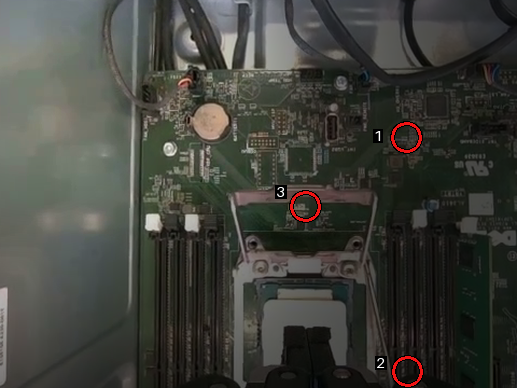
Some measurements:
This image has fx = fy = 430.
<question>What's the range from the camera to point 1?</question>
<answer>It's roughly 22.6 centimetres from the lens.</answer>
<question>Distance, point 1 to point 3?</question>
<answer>Roughly 6.6 centimetres.</answer>
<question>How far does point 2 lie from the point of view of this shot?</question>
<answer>It's about 22.2 centimetres away.</answer>
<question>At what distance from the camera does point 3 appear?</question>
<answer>Approximately 23.1 centimetres.</answer>
